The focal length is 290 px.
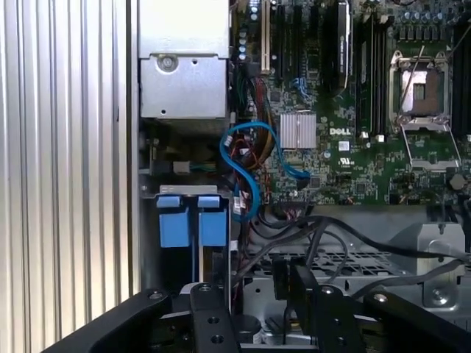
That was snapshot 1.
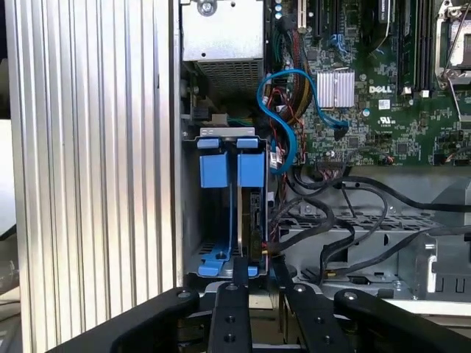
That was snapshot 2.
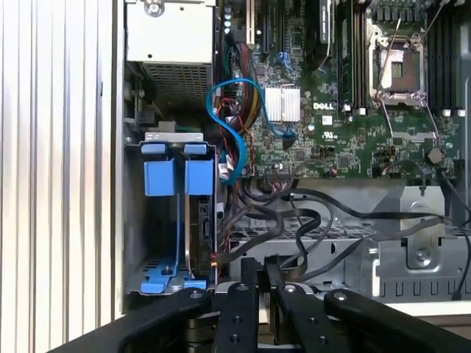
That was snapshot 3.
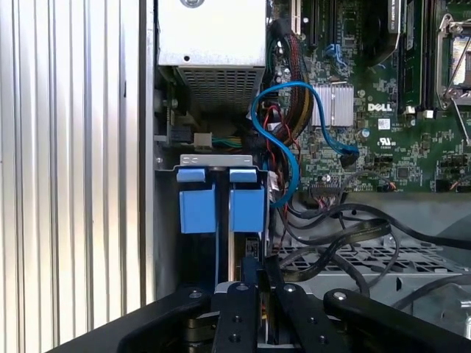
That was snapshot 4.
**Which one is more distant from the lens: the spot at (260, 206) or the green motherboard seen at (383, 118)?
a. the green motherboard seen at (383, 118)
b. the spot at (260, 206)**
a. the green motherboard seen at (383, 118)

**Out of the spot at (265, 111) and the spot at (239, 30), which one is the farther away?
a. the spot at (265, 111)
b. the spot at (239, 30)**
a. the spot at (265, 111)

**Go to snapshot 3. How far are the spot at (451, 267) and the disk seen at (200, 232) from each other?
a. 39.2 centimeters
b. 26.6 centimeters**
b. 26.6 centimeters

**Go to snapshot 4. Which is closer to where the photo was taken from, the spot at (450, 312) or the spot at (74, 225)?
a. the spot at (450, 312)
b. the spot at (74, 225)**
a. the spot at (450, 312)

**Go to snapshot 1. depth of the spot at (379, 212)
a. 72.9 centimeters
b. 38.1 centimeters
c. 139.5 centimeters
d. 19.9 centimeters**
b. 38.1 centimeters

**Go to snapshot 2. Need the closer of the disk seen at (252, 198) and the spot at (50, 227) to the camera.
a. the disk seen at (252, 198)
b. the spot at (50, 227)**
a. the disk seen at (252, 198)

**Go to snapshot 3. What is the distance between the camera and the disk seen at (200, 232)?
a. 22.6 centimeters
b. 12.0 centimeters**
a. 22.6 centimeters

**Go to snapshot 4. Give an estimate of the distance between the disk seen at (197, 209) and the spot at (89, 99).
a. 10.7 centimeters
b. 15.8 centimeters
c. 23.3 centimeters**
c. 23.3 centimeters

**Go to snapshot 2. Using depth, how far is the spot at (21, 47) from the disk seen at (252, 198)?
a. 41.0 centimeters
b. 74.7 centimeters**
a. 41.0 centimeters

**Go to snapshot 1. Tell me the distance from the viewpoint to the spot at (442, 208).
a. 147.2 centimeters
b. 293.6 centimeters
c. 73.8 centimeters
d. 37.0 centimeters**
d. 37.0 centimeters

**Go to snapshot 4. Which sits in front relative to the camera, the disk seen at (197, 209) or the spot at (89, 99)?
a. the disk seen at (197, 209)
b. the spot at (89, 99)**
a. the disk seen at (197, 209)

